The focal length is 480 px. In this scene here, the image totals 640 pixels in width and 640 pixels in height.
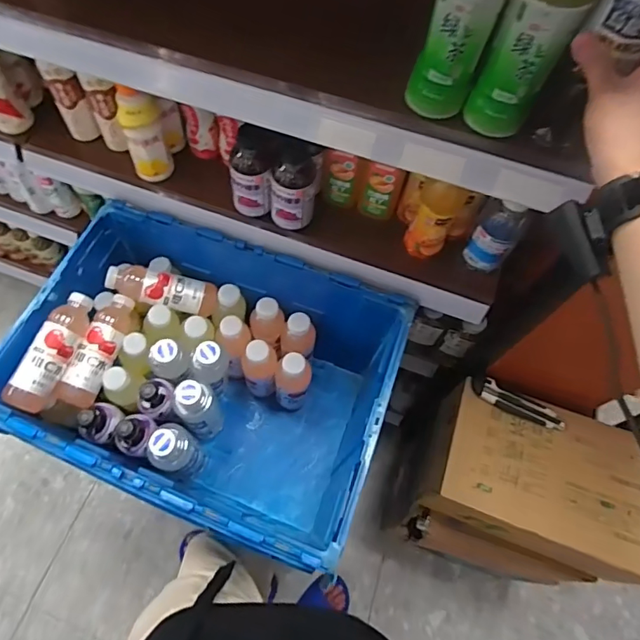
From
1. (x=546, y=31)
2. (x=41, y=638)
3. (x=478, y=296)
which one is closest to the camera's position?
(x=546, y=31)

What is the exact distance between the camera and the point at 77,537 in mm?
1295

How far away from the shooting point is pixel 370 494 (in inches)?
53.08

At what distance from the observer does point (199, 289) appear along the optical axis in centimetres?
87.4

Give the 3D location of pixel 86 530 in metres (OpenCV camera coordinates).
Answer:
(-0.629, 0.559, 1.303)

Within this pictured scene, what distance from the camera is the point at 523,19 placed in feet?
1.343

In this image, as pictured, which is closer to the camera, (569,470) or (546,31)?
(546,31)

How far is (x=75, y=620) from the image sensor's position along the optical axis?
1223 millimetres

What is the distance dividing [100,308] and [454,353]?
0.674 metres

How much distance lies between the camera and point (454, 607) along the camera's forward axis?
128.9cm

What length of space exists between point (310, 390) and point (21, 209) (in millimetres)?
903

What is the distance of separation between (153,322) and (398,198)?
1.577ft

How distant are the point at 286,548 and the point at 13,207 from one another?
112.8 cm

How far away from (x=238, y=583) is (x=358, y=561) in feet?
2.085

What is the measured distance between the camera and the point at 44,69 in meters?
0.738

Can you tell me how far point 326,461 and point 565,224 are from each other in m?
0.671

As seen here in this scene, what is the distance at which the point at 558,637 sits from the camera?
1.250 meters

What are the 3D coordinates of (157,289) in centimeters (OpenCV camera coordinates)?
(-29.3, -5.6, 84.8)

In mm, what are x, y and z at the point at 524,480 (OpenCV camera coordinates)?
(325, 253, 819)

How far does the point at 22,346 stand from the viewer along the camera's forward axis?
75.3cm

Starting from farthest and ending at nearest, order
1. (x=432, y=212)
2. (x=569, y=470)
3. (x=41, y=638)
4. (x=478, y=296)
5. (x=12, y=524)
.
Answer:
(x=12, y=524) → (x=41, y=638) → (x=569, y=470) → (x=478, y=296) → (x=432, y=212)

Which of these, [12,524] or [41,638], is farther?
[12,524]

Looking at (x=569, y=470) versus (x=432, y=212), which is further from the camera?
(x=569, y=470)
